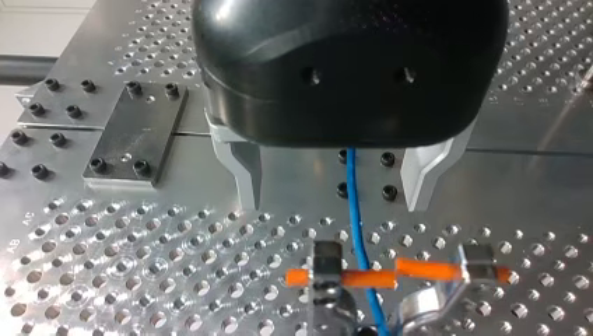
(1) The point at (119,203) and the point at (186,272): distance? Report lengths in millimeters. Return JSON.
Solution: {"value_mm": 72}
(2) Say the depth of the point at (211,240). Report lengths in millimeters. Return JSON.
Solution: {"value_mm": 268}
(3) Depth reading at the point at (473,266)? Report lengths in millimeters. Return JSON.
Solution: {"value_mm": 75}
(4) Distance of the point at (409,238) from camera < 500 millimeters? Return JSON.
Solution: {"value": true}
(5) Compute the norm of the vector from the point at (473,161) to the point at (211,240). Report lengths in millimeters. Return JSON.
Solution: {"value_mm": 190}
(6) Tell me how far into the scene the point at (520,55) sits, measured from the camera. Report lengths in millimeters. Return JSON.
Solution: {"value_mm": 376}
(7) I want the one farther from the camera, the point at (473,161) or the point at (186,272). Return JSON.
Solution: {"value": "point at (473,161)"}
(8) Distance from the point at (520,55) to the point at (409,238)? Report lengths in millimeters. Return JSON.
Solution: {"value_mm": 221}
